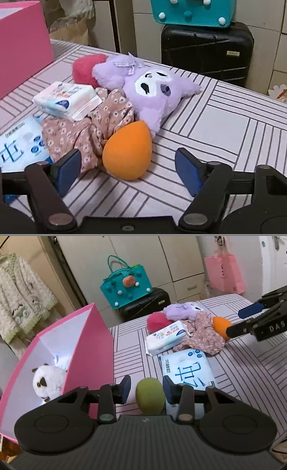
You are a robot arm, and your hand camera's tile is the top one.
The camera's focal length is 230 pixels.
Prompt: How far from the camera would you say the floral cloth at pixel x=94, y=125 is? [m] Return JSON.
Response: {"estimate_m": 0.197}

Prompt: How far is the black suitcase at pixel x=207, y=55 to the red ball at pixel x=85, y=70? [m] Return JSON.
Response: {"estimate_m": 0.627}

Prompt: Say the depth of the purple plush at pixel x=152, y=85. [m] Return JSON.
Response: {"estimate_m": 0.233}

